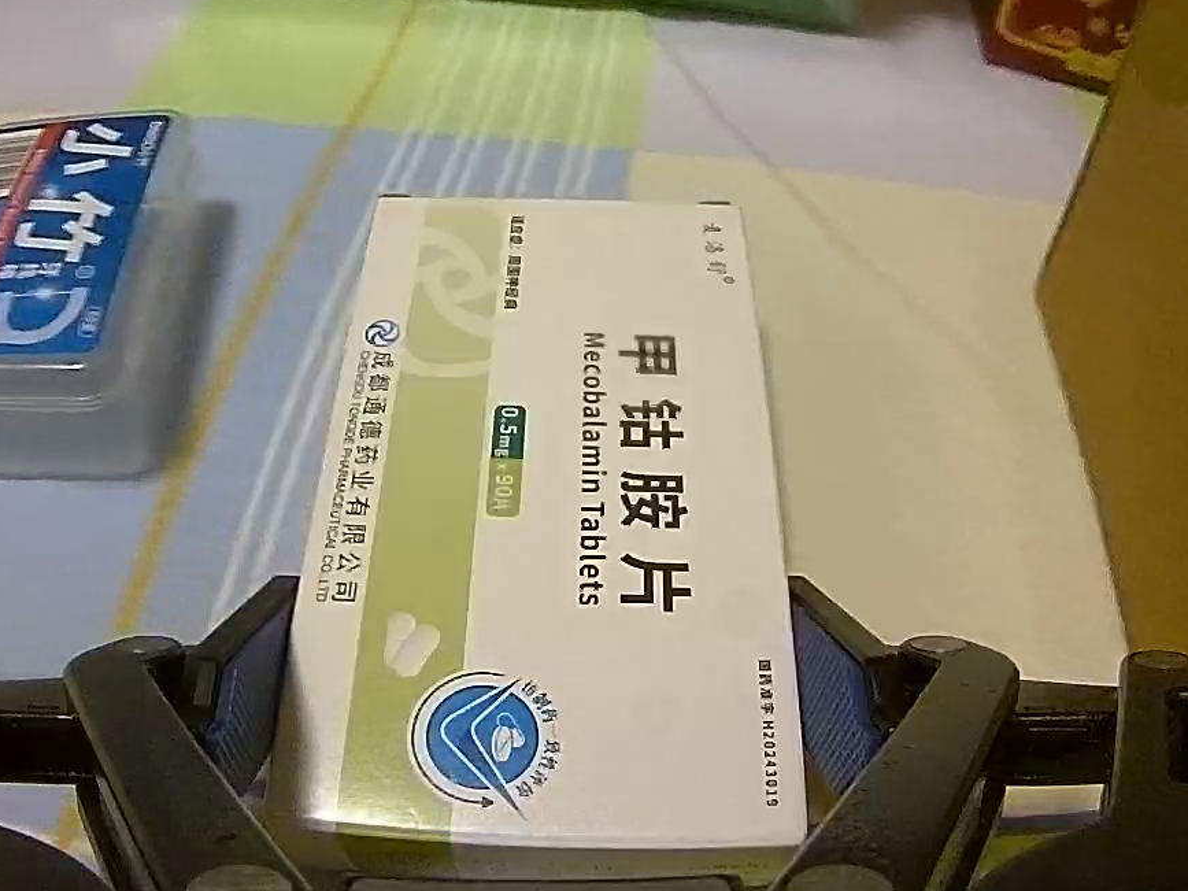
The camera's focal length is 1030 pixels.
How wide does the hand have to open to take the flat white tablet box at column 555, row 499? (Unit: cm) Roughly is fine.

6 centimetres

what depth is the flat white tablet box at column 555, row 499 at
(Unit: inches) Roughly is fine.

5 inches

